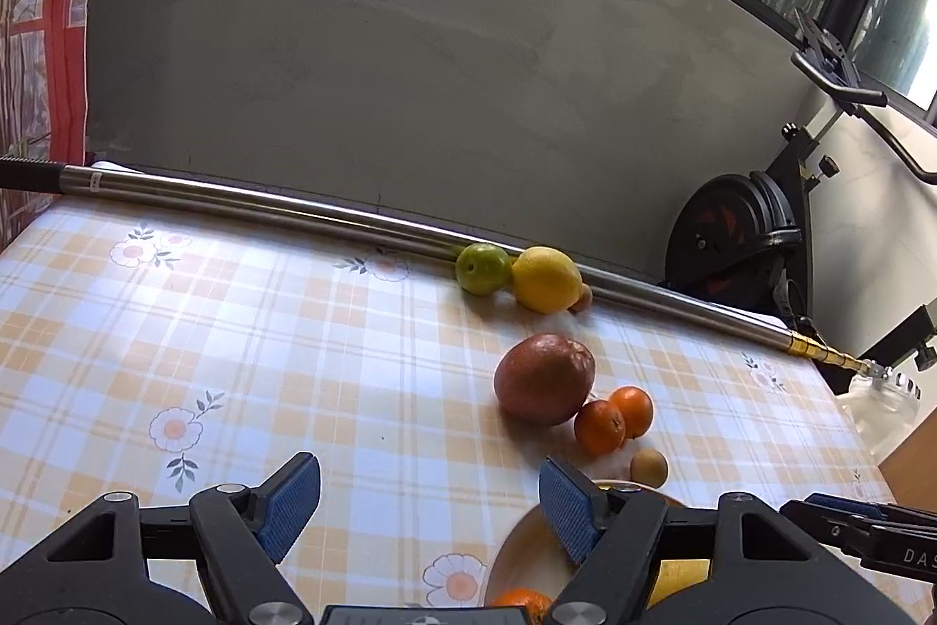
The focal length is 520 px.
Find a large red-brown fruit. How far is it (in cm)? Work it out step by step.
Position in the image: (546, 377)
Endpoints: (523, 421), (563, 336)
Size in pixels = sqrt((563 - 523)^2 + (421 - 336)^2) = 94 px
Physical size: about 6.2 cm
Distance from the camera = focal length * physical size / size in pixels = 520 * 6.2 / 94 = 34.3 cm
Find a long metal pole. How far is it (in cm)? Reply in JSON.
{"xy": [167, 191], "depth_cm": 40.8}
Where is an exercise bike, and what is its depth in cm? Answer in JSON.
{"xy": [740, 238], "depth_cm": 116.1}
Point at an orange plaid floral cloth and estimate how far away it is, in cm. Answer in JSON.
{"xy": [162, 356], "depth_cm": 30.1}
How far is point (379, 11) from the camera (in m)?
1.132
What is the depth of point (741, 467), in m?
0.377
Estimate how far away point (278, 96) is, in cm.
127.3
